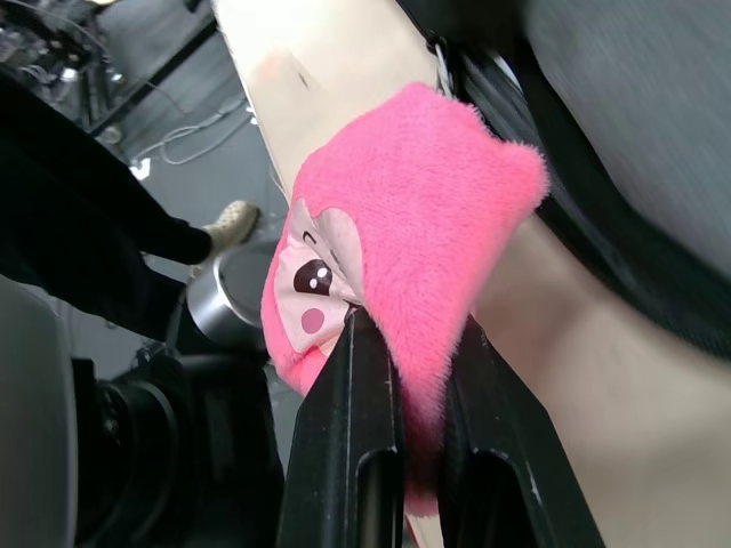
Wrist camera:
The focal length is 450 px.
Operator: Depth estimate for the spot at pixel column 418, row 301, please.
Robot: 6.9 cm
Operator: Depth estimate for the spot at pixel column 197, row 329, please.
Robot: 33.2 cm
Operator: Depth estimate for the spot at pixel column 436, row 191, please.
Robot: 8.0 cm
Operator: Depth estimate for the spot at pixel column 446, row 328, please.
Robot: 6.7 cm
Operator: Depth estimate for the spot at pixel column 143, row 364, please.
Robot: 29.2 cm
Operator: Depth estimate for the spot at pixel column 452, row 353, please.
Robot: 6.6 cm
